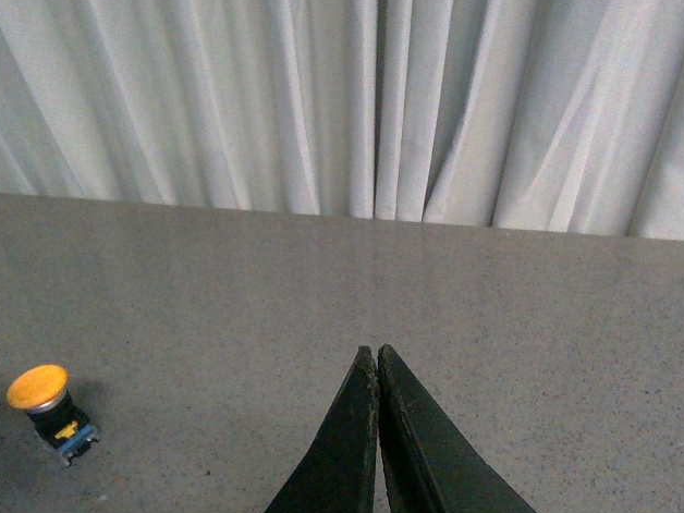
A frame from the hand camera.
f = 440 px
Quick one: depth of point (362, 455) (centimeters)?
6.5 centimeters

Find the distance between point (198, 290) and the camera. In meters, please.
0.530 meters

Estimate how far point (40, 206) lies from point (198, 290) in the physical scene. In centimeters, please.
44.2 centimeters

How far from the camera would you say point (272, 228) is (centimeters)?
66.9 centimeters

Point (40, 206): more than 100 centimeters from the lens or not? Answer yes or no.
No

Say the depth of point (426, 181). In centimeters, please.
60.4 centimeters

